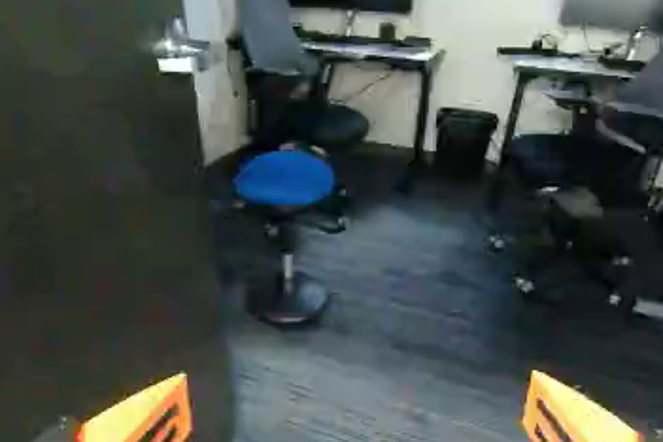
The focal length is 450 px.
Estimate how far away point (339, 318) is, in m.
1.74
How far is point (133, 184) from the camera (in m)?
0.62
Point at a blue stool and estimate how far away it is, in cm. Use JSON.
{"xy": [278, 184], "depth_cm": 139.4}
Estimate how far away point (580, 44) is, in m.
2.50
